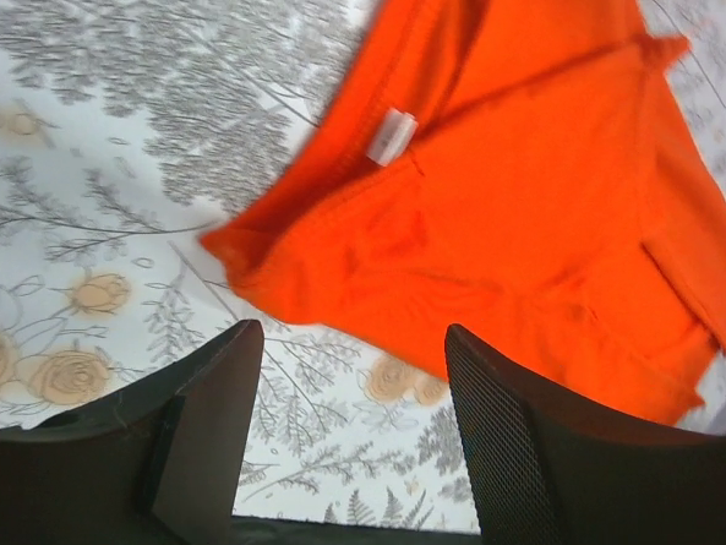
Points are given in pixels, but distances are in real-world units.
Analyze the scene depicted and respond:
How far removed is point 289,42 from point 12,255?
0.130 metres

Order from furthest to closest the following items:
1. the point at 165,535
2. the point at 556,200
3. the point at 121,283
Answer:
1. the point at 556,200
2. the point at 121,283
3. the point at 165,535

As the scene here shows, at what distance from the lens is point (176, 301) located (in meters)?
0.207

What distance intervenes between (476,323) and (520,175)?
0.098m

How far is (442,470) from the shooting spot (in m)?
0.372

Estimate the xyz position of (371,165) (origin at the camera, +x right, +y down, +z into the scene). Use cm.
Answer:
(0.4, -4.9, 22.1)

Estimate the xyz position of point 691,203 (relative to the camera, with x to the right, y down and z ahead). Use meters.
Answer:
(0.268, -0.056, 0.393)

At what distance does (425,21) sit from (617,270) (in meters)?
0.269

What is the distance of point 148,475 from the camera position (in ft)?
0.231

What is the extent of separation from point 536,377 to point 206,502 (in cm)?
7.2

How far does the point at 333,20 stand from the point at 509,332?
23.2cm

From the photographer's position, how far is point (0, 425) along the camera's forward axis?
0.189 m

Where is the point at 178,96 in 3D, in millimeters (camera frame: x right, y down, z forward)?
(-69, -65, 176)

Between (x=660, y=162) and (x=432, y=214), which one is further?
(x=660, y=162)

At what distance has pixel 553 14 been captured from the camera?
24.1 centimetres

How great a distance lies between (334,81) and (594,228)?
222mm

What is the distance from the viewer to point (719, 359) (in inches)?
23.58

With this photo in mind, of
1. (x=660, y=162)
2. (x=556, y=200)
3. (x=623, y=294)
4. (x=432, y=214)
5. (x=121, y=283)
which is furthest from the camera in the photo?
(x=623, y=294)

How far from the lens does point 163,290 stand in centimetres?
20.2

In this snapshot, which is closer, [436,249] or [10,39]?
[10,39]

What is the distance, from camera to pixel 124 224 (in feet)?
0.602

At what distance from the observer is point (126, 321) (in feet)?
0.652

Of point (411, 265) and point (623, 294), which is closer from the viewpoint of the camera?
point (411, 265)
